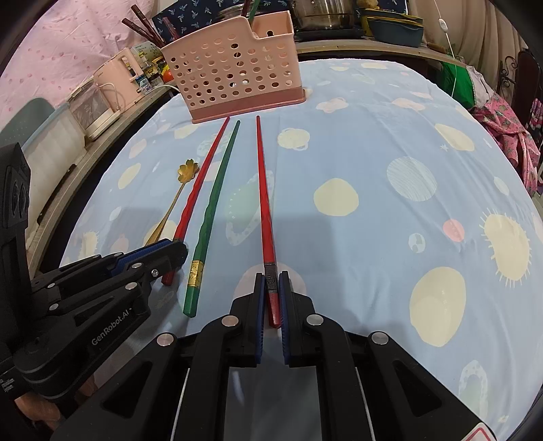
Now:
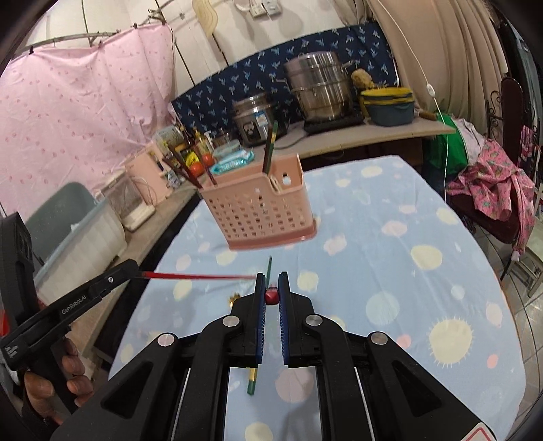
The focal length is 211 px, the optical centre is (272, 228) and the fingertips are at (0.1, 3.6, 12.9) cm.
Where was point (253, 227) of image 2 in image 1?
[223, 87]
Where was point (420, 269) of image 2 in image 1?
[451, 146]
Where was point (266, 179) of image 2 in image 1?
[244, 20]
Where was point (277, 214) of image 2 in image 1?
[256, 68]
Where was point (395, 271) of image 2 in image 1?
[420, 140]
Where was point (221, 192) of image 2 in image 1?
[186, 44]
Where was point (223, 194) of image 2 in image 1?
[188, 46]
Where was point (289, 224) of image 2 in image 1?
[271, 82]
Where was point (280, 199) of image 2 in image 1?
[261, 47]
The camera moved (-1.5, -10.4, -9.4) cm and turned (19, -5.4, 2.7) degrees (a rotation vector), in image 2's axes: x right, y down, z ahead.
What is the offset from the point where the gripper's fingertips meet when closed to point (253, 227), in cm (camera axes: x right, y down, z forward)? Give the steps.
Match in image 1: (223, 87)
Lens distortion: too large to triangulate
Depth by eye ≈ 39.2 cm
Right of the camera = (x − centre x) × depth / focal length = (253 − 272) × 39.2 / 211 = -3.5 cm
Down from the camera = (y − centre y) × depth / focal length = (227 − 228) × 39.2 / 211 = -0.2 cm
Offset = (right, down, depth) − fingertips = (-3.5, -0.2, 39.2) − (0.1, 3.6, 12.9) = (-3.6, -3.8, 26.3) cm
Between the fingers? no
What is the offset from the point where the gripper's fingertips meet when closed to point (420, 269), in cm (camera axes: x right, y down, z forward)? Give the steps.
Match in image 1: (451, 146)
Lens distortion: too large to triangulate
Depth by eye ≈ 24.6 cm
Right of the camera ≈ 21.3 cm
Down from the camera ≈ 5.9 cm
Offset = (right, down, depth) − fingertips = (21.3, 5.9, 24.6) − (0.1, 3.6, 12.9) = (21.2, 2.3, 11.7) cm
Between the fingers? no
